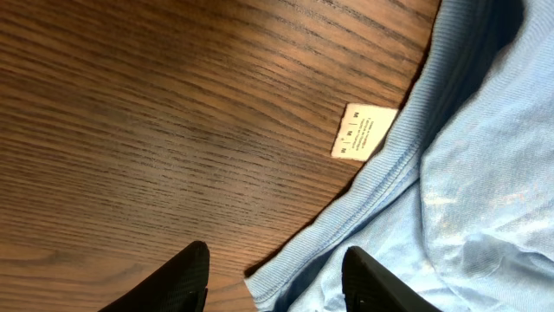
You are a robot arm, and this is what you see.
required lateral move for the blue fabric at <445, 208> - Right.
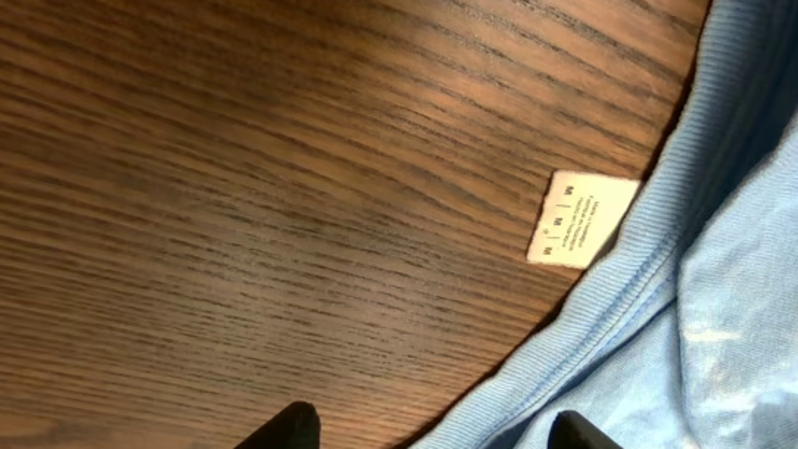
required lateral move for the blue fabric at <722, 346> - Right.
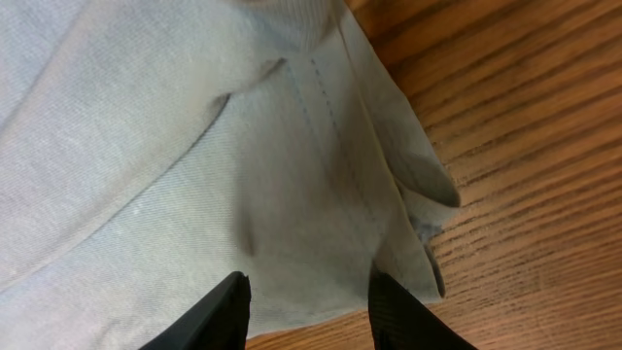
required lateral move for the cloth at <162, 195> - Left.
